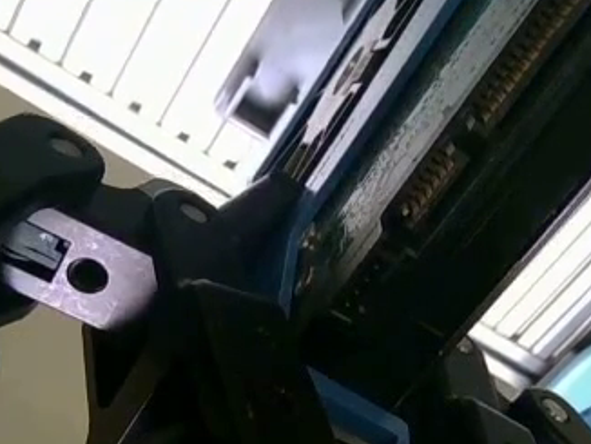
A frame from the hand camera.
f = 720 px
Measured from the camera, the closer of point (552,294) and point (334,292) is point (334,292).
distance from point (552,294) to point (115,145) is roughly 36.5 cm
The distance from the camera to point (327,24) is 48.8 cm.
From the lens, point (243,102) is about 51.4 cm away.
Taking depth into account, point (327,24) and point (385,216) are 39.6 cm apart.
